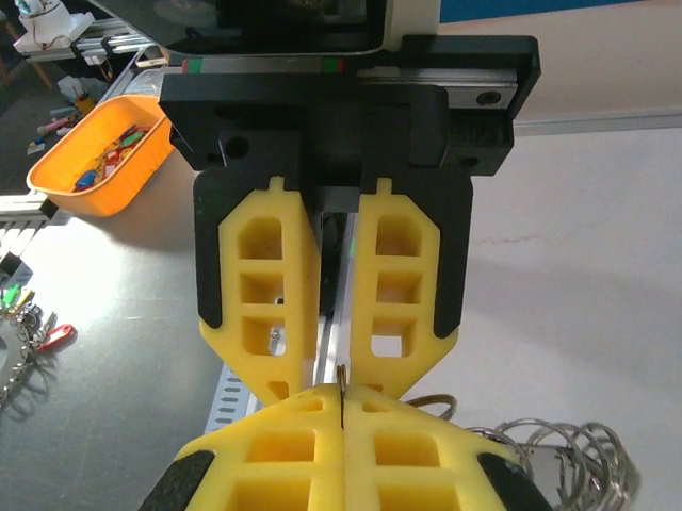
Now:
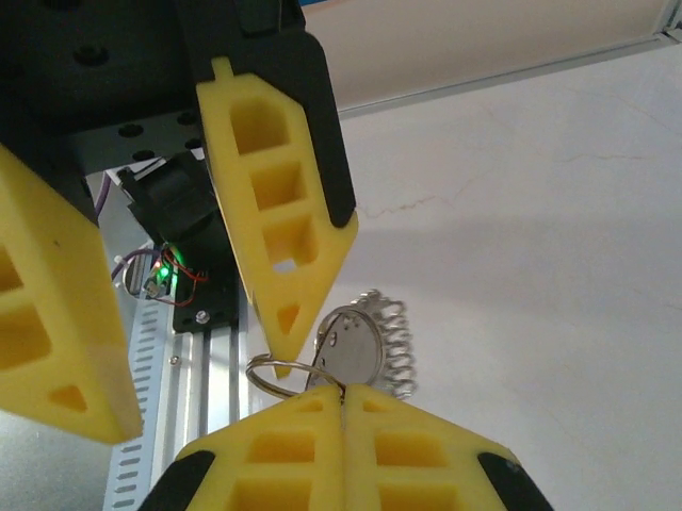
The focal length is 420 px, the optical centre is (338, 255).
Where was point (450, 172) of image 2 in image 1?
[560, 215]
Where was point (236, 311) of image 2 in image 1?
[333, 304]
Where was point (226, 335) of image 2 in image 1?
[321, 323]
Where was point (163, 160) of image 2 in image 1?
hidden
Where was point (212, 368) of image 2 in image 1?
hidden
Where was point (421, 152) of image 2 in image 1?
[535, 188]
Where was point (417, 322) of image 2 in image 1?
[496, 354]
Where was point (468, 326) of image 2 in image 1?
[545, 371]
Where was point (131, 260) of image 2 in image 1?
hidden
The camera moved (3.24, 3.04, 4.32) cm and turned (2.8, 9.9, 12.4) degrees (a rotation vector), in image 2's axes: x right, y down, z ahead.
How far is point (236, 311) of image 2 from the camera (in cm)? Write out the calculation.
Match in image 1: (333, 304)
Lens distortion: small
Corrected for the turn = (333, 304) rotated by (-2.8, -9.9, -12.4) degrees = (273, 334)
Disparity in x = 273 − 236 = 37 px
Pixels from centre = 273 − 338 = -65 px
Depth = (focal length × move right − pixels from centre × move ahead) ÷ disparity = (420 × 3.24 − (-65) × 4.32) ÷ 37 = (1360.8 − (-280.8)) ÷ 37 = 1641.6 ÷ 37 = 44.4 cm
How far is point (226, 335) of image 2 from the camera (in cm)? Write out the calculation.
Match in image 1: (321, 323)
Lens distortion: small
Corrected for the turn = (321, 323) rotated by (-2.8, -9.9, -12.4) degrees = (265, 356)
Disparity in x = 265 − 226 = 39 px
Pixels from centre = 265 − 338 = -73 px
Depth = (focal length × move right − pixels from centre × move ahead) ÷ disparity = (420 × 3.24 − (-73) × 4.32) ÷ 39 = (1360.8 − (-315.36)) ÷ 39 = 1676.16 ÷ 39 = 43.0 cm
